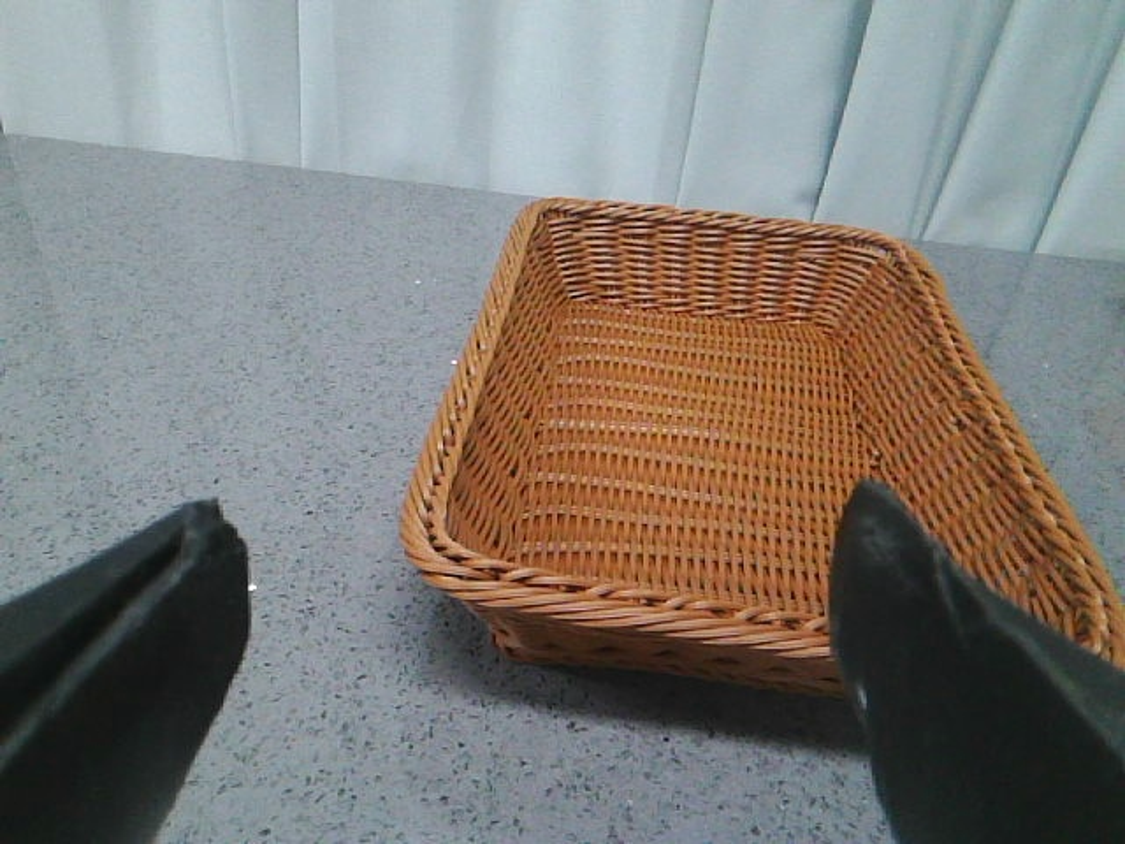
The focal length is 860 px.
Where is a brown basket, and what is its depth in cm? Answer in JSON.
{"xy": [677, 391], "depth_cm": 47.0}
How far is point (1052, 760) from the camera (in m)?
0.07
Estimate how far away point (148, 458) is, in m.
0.40
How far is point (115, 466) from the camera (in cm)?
39.5
